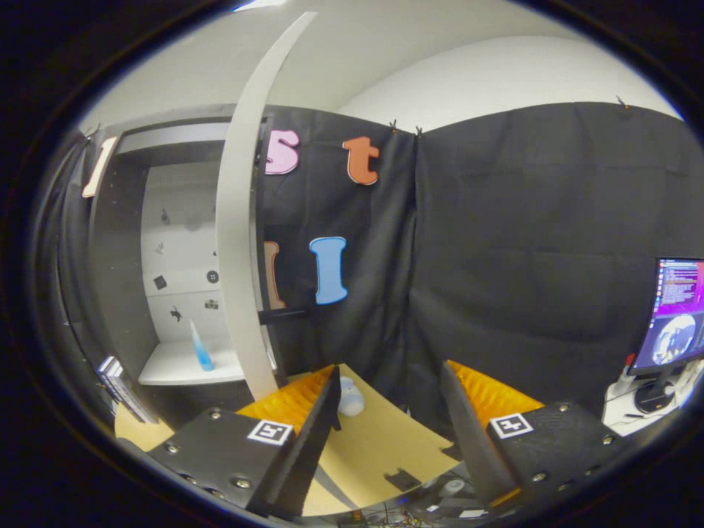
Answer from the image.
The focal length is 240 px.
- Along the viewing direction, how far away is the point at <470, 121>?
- About 88.0 centimetres.
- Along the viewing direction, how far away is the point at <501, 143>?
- About 75.6 centimetres.
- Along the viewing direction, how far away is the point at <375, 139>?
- About 110.3 centimetres.
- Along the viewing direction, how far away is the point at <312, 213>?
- About 97.5 centimetres.
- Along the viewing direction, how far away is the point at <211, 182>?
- About 62.7 centimetres.
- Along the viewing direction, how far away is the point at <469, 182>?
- About 92.4 centimetres.
